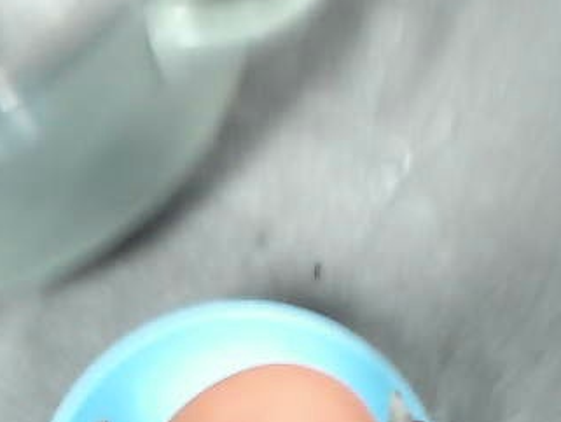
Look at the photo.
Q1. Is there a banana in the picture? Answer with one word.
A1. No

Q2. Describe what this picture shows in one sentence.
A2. A light blue round dish with a rounded orange-pink object in it sits on a grey surface, with part of a pale greenish rounded object at the upper left.

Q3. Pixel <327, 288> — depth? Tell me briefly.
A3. I'd say 0.296 m.

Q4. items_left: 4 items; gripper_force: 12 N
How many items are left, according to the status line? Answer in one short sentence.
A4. There are 4 items left.

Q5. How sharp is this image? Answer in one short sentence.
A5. The image is blurry, especially toward the upper left.

